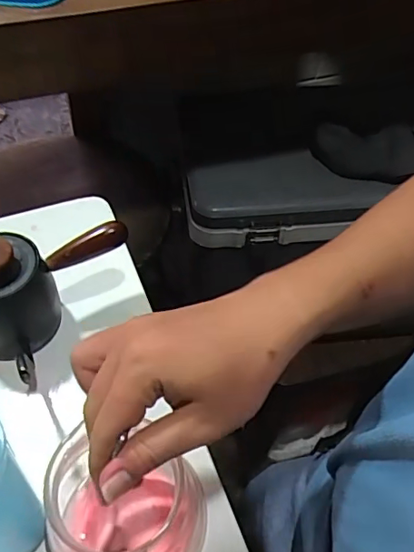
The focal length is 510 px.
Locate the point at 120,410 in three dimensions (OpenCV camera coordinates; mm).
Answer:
(-43, 67, 256)

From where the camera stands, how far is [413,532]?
0.24 m

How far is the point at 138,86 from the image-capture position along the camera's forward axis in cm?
55.0

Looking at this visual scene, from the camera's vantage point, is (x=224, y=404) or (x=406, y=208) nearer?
(x=224, y=404)

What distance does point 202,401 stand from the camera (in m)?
0.26

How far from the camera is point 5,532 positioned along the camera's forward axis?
1.023 ft

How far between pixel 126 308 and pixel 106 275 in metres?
0.05

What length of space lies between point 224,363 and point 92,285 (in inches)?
10.52

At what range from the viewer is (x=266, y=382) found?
0.893ft

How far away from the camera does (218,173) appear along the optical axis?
28.93 inches

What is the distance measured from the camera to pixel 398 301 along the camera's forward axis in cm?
31.7

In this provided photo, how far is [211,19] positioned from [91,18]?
11.8 centimetres

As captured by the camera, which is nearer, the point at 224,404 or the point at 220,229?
the point at 224,404

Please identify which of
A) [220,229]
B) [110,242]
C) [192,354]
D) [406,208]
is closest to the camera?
[192,354]

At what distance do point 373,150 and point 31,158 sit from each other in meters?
0.54

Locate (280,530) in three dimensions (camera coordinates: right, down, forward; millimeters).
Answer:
(75, 259, 532)

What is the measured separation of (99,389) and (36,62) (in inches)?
13.54

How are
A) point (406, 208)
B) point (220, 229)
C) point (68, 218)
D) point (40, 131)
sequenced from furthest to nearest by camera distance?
point (40, 131)
point (220, 229)
point (68, 218)
point (406, 208)

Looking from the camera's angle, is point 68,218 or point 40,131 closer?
point 68,218

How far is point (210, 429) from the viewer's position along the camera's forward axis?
26.3 cm

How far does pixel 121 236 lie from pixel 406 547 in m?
0.30

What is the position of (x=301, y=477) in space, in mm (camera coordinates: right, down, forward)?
(104, 222, 577)

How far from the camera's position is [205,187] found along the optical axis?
717mm
